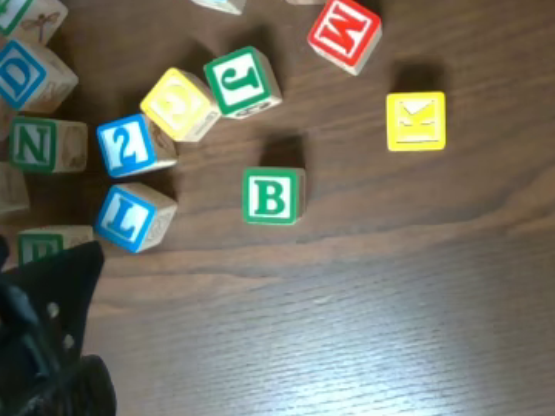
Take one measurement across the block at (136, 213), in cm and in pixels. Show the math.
Physical size ≈ 3.7 cm
Opposite edges: (119, 246), (150, 189)
Apparent size = √((150 − 119)² + (246 − 189)²) = 65 px
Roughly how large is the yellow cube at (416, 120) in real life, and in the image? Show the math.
Physical size ≈ 3.0 cm
Opposite edges: (416, 93), (416, 150)
Apparent size = 150 − 93 = 57 px
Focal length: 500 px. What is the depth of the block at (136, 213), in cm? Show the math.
Depth = focal length × physical size / apparent size = 500 × 3.7 / 65 = 28.5 cm
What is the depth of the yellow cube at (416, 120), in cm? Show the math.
Depth = focal length × physical size / apparent size = 500 × 3.0 / 57 = 26.3 cm
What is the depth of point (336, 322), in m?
0.312
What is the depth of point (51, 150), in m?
0.286
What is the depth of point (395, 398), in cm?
31.3
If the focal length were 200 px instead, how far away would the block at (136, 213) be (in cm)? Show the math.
Depth = focal length × physical size / apparent size = 200 × 3.7 / 65 = 11.4 cm
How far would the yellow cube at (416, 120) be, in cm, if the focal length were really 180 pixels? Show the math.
Depth = focal length × physical size / apparent size = 180 × 3.0 / 57 = 9.5 cm
